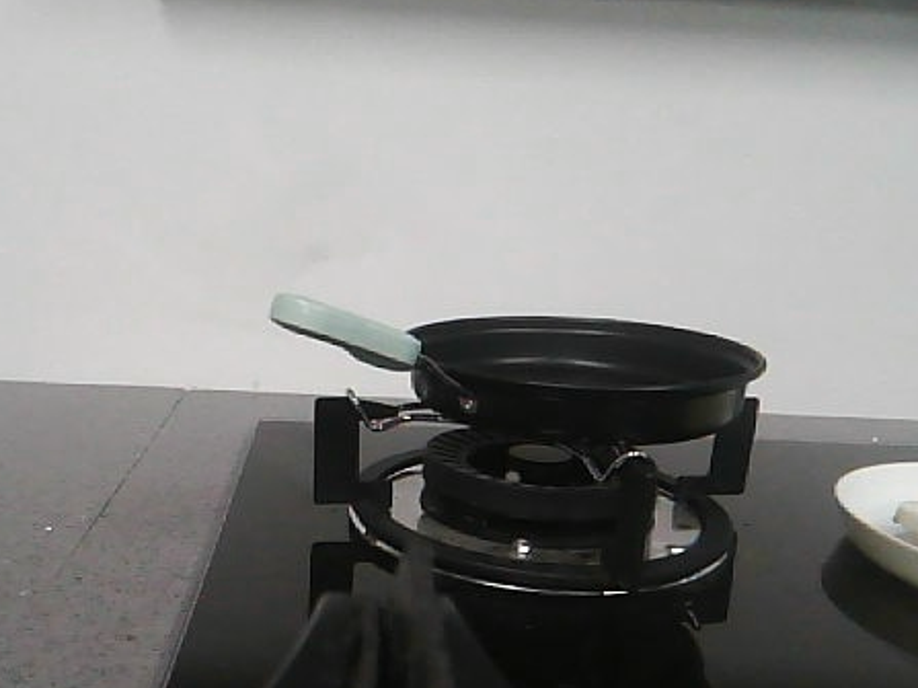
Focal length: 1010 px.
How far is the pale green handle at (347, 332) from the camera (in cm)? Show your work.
True span: about 6.2 cm
Opposite edges: (271, 304), (417, 359)
Span in the image = sqrt((417 - 271)^2 + (359 - 304)^2) = 156 px
Depth = focal length * true span / span in the image = 1010 * 6.2 / 156 = 40.1 cm
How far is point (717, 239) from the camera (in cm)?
71.3
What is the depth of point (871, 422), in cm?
74.1
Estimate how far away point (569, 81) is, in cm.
68.1
